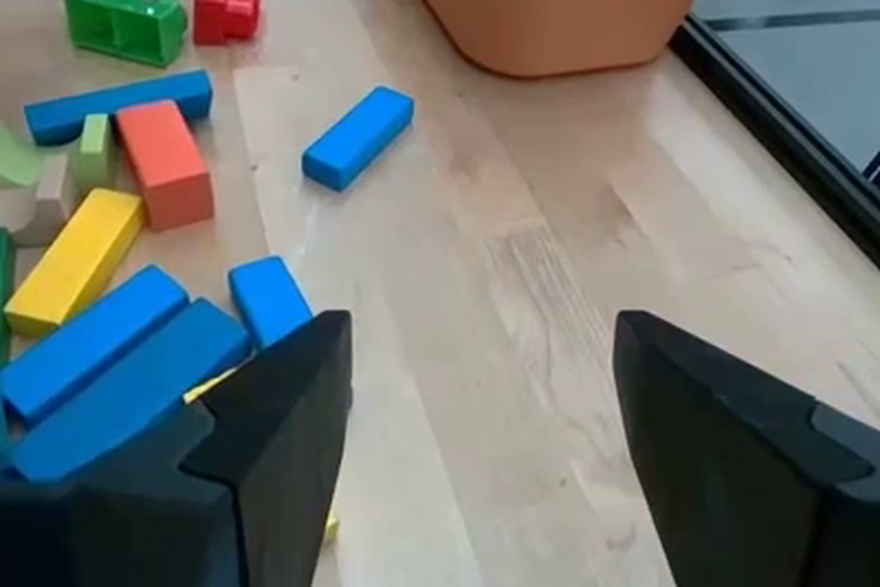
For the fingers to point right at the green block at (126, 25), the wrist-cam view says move up.
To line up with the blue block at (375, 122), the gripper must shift left.
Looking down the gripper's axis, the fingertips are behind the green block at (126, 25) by 333 mm.
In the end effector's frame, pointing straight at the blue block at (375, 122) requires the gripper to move down.
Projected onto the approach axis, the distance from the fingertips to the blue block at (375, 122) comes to 285 mm.
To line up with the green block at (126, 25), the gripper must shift left.
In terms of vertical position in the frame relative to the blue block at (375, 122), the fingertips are further down.
